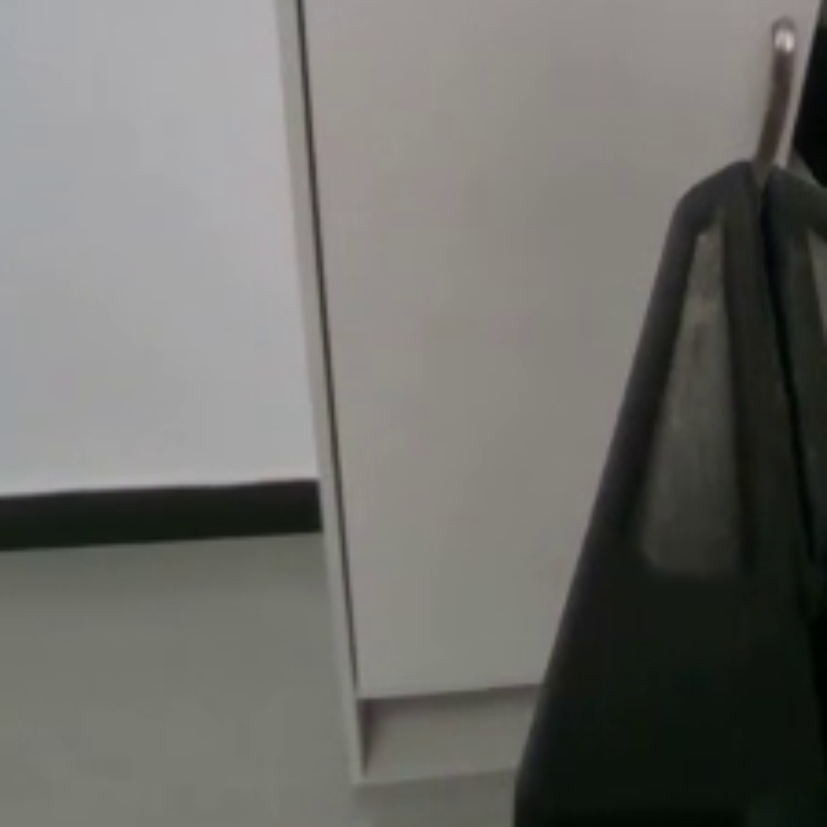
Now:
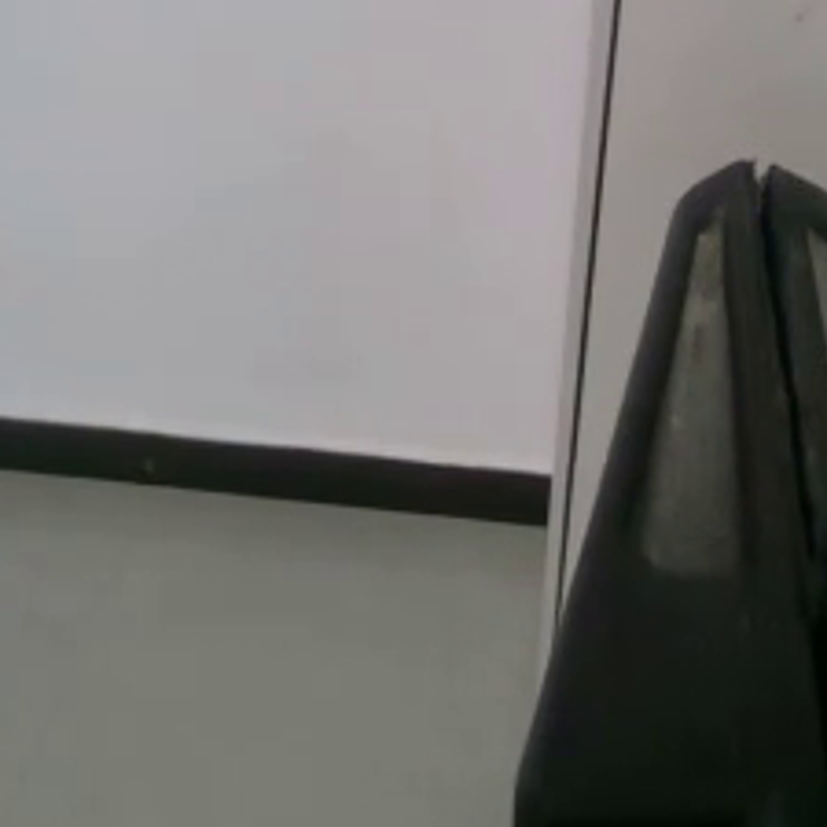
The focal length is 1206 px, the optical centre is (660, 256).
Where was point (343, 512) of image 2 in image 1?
[119, 552]
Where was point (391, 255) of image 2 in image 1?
[128, 276]
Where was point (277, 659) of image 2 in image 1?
[63, 718]
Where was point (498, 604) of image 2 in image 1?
[298, 620]
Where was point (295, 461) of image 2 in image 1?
[57, 507]
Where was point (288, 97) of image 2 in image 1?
out of view
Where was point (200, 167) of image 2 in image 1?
out of view
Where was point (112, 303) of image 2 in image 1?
out of view
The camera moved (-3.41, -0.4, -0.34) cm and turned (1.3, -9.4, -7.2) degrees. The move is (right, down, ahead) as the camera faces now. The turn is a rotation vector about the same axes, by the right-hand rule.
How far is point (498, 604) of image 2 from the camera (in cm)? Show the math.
Match in image 1: (298, 620)
Lens distortion: small
Corrected for the turn = (298, 620) rotated by (-1.3, 9.4, 7.2) degrees = (461, 601)
Disparity in x = 461 - 498 = -37 px
Pixels from centre = 461 - 660 = -199 px
Depth = (focal length × move right - pixels from centre × move ahead) / disparity = (1206 × (-3.41) - (-199) × (-0.34)) / (-37) = (-4112.46 - 67.66) / (-37) = -4180.12 / (-37) = 113.0 cm
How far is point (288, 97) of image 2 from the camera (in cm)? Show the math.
Match in image 1: out of view, so can't triangulate
Depth by eye ≈ 90.1 cm
